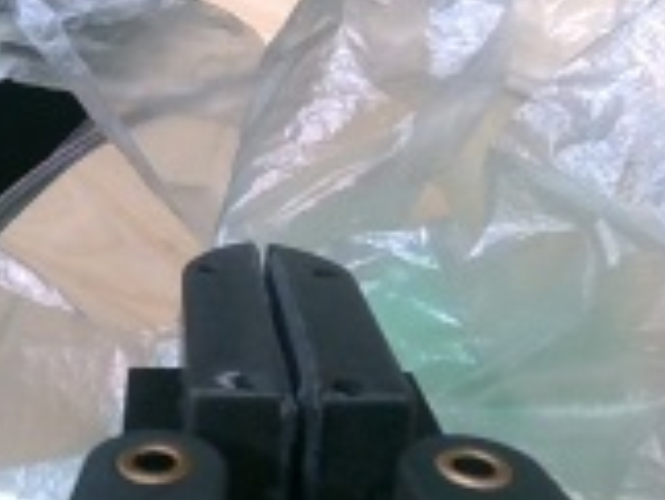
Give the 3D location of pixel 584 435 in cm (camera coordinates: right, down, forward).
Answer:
(4.3, 3.3, 16.7)

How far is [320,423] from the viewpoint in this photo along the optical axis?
7.7 centimetres

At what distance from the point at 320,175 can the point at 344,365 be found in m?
0.086

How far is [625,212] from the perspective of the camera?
0.168 metres

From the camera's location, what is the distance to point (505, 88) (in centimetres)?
17.5

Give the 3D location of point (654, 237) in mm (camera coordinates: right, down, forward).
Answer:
(55, -2, 168)

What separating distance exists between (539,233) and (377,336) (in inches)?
3.37

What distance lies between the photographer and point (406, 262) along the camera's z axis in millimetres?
166

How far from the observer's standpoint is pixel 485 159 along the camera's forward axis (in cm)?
17.1

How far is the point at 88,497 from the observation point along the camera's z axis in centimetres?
6.5

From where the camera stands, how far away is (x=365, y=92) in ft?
0.562

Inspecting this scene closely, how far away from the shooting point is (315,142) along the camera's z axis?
0.550ft

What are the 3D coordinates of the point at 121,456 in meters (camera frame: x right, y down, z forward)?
(-0.017, 0.017, 0.071)

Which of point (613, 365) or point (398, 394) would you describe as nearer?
point (398, 394)

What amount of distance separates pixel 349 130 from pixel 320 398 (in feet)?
0.323

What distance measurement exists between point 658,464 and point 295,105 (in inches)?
3.61

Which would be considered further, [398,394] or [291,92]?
[291,92]

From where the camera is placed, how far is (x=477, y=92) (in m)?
0.172

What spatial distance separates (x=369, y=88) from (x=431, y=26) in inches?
0.66
